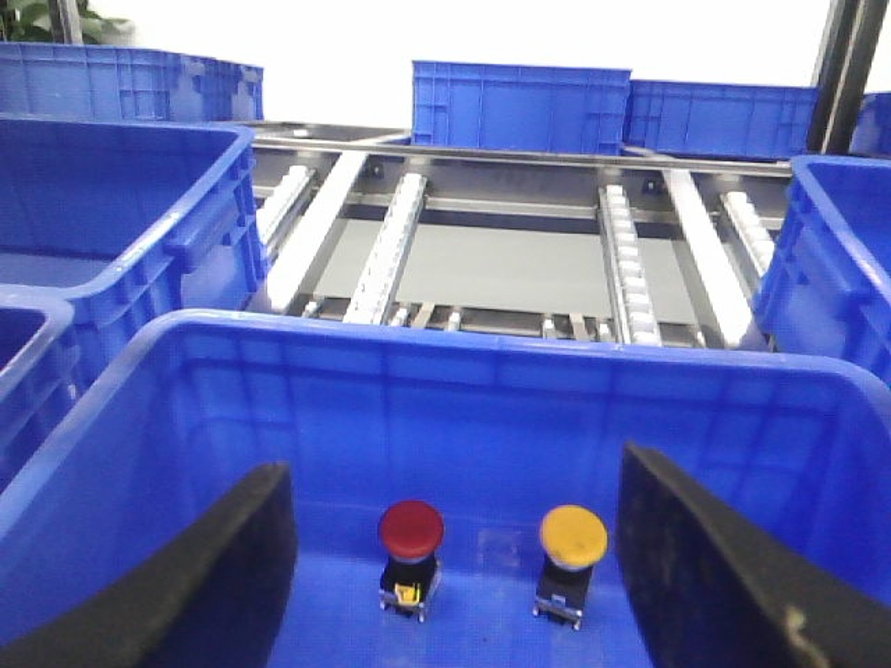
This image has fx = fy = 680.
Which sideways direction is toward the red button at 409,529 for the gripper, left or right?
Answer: Left
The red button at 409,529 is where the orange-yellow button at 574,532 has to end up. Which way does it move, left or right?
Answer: Left
